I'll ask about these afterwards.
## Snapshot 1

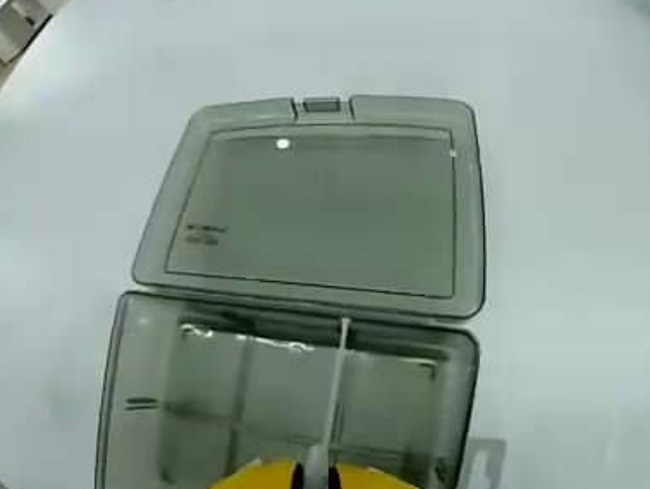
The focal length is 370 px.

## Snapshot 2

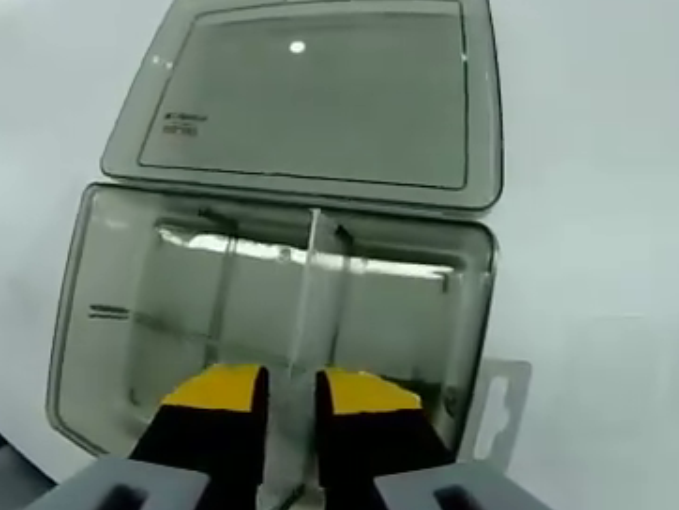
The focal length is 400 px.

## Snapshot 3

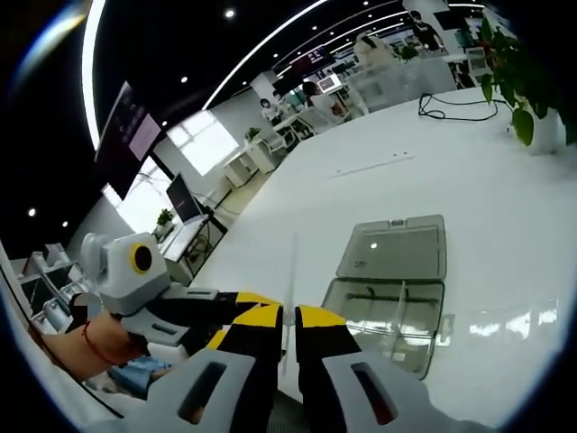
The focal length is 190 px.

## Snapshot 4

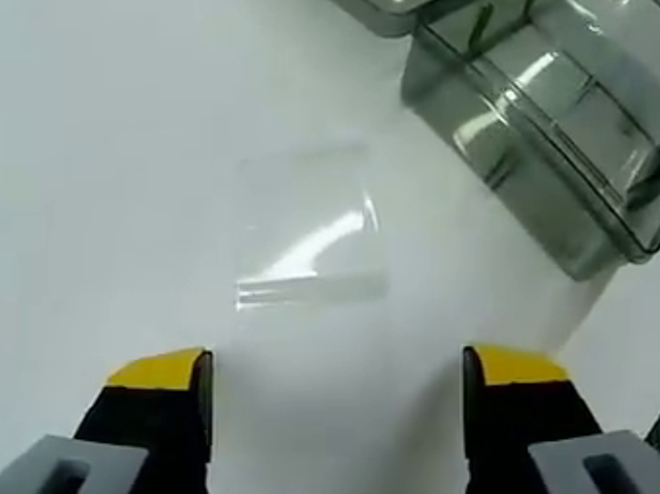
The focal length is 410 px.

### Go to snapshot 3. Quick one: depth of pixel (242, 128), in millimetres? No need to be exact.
approximately 5445 millimeters

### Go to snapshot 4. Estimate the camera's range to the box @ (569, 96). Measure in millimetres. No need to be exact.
approximately 166 millimeters

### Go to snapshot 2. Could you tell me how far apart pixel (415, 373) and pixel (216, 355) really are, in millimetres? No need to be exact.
approximately 85 millimeters

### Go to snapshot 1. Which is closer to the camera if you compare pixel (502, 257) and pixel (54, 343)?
pixel (502, 257)

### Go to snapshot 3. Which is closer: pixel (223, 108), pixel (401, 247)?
pixel (401, 247)

